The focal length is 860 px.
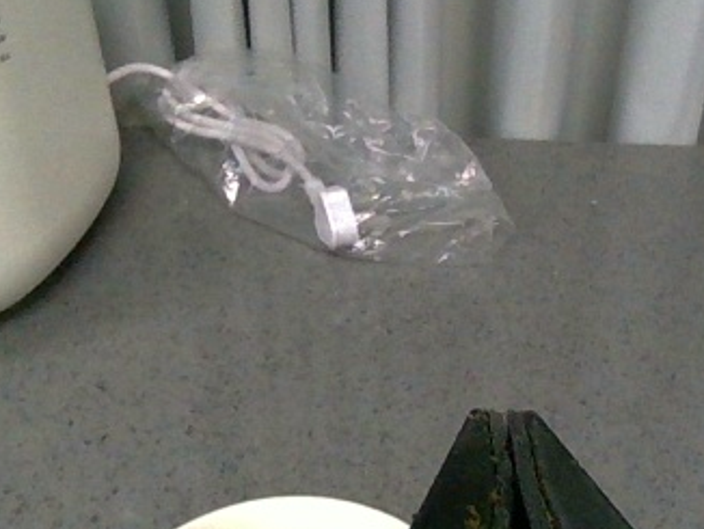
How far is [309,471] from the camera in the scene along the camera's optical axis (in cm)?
35.2

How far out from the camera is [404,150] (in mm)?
503

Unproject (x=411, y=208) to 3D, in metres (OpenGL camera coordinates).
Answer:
(0.034, 0.032, -0.481)

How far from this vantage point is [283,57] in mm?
582

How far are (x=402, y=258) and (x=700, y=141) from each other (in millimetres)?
289

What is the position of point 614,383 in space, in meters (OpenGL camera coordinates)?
(0.122, -0.055, -0.393)

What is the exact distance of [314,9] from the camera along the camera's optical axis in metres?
0.57

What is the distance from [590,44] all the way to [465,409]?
0.33 meters

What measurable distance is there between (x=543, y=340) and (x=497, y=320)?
2.7cm

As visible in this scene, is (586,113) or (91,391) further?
(586,113)

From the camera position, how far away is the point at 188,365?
41.1 centimetres

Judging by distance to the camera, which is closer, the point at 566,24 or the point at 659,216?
the point at 659,216

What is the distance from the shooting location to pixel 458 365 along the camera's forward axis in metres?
0.41

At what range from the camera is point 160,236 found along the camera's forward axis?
1.693 ft

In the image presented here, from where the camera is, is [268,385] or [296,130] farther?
[296,130]

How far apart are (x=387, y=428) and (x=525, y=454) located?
0.29 metres

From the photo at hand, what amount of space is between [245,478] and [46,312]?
0.540 ft

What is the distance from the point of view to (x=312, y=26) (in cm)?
57.4

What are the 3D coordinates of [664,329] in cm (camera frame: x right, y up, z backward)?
(15.8, -3.3, -42.5)

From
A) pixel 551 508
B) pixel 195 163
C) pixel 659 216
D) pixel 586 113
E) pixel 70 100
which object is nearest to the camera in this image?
pixel 551 508

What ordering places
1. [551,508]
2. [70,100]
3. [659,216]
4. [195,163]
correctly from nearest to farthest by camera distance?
[551,508], [70,100], [659,216], [195,163]

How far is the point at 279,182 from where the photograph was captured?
527mm

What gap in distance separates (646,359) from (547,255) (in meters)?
0.10
